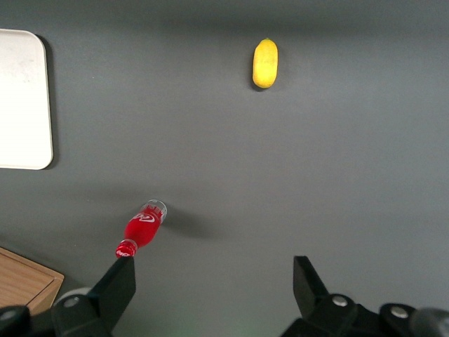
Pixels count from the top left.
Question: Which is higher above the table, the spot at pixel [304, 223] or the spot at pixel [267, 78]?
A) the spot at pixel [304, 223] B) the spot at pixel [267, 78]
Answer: B

